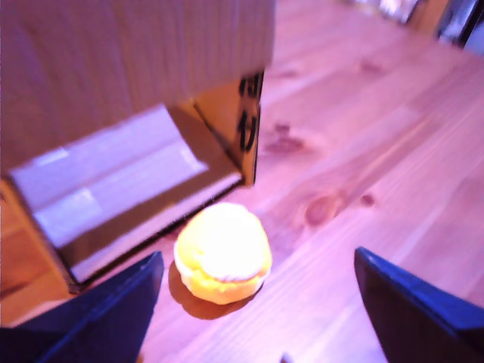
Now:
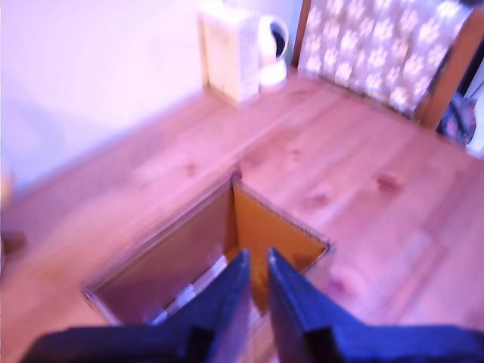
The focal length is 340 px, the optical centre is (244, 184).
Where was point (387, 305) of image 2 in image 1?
[359, 166]
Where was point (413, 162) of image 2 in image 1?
[402, 54]
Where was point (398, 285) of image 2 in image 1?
[374, 150]
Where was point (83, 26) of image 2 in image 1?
out of view
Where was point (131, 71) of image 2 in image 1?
out of view
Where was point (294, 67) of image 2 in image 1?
out of view
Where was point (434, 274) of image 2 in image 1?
[421, 143]
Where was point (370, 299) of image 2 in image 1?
[337, 159]
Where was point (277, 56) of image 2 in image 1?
out of view
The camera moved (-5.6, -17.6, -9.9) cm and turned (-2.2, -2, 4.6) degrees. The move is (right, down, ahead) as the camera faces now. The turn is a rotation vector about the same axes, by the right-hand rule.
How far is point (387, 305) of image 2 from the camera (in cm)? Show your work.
Match in image 1: (359, 166)
Lens distortion: small
Corrected for the turn = (359, 166) rotated by (2.2, 2, -4.6) degrees = (370, 143)
Shift in y = 143 - 305 = -162 px
Pixels from centre = 143 - 184 = -41 px
Depth = (focal length * move down - pixels from centre * move ahead) / shift = (340 * (-17.6) - (-41) * (-9.9)) / (-162) = (-5984 - 405.9) / (-162) = -6389.9 / (-162) = 39.4 cm
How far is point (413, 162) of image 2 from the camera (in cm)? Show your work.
Match in image 1: (402, 54)
Lens distortion: small
Corrected for the turn = (402, 54) rotated by (2.2, 2, -4.6) degrees = (408, 23)
Shift in y = 23 - 162 = -139 px
Pixels from centre = 23 - 184 = -161 px
Depth = (focal length * move down - pixels from centre * move ahead) / shift = (340 * (-17.6) - (-161) * (-9.9)) / (-139) = (-5984 - 1593.9) / (-139) = -7577.9 / (-139) = 54.5 cm
